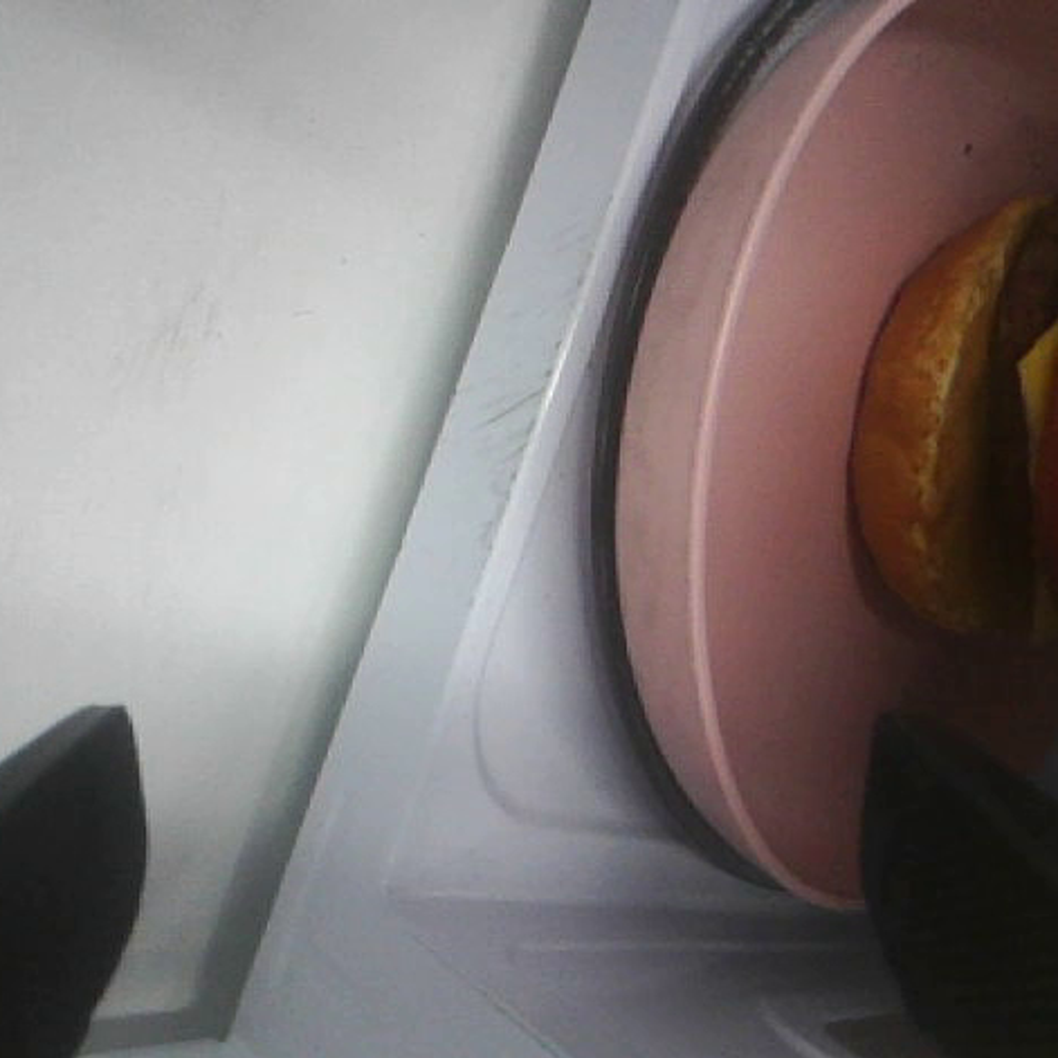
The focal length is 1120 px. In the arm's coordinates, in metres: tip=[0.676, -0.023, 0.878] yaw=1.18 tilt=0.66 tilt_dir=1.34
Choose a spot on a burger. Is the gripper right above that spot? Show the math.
Burger: pixel (1045, 430)
Where the gripper would land: (101, 527)
Offset right in the picture ≈ 0.164 m
Offset up in the picture ≈ 0.016 m
Picture right, in the arm's axes = (cos(yaw), sin(yaw)) = (cos(1.18), sin(1.18)) = (0.381, 0.925)
Picture up, in the arm's axes = (-sin(yaw), cos(yaw)) = (-0.925, 0.381)
Move = offset right * picture right + offset up * picture up = 0.164 * (0.381, 0.925) + 0.016 * (-0.925, 0.381) = (0.048, 0.158) m
New position = tip + move = (0.676, -0.023) + (0.048, 0.158) = (0.724, 0.135) m
Distance to move = sqrt(0.048^2 + 0.158^2) = 0.165 m
Lined up (within 0.02 m)? 0.165 >= 0.02, so no
